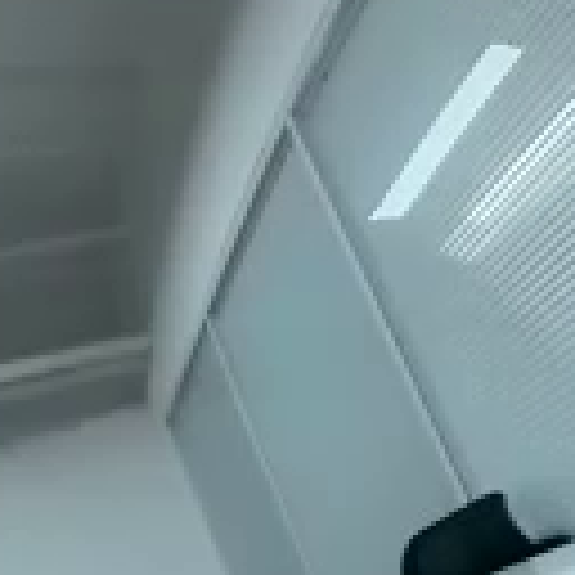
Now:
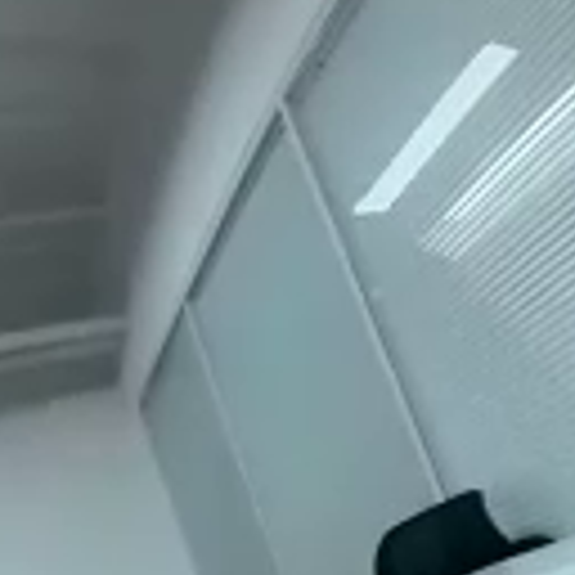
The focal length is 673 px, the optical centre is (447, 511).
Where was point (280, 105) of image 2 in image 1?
[287, 119]
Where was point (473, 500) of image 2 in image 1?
[495, 503]
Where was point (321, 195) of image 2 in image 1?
[332, 205]
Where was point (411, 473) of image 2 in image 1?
[434, 478]
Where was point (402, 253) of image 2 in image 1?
[418, 259]
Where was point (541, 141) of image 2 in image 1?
[549, 137]
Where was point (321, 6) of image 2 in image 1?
[321, 20]
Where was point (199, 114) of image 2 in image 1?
[210, 132]
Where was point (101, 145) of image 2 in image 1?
[117, 168]
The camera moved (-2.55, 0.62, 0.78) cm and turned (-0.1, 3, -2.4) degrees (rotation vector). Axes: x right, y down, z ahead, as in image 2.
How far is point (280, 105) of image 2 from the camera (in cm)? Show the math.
Same point in image 1: (287, 119)
Lens distortion: too large to triangulate
Estimated depth ≈ 169.7 cm
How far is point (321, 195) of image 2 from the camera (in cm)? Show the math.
Same point in image 1: (332, 205)
Lens distortion: too large to triangulate
Estimated depth ≈ 169.1 cm
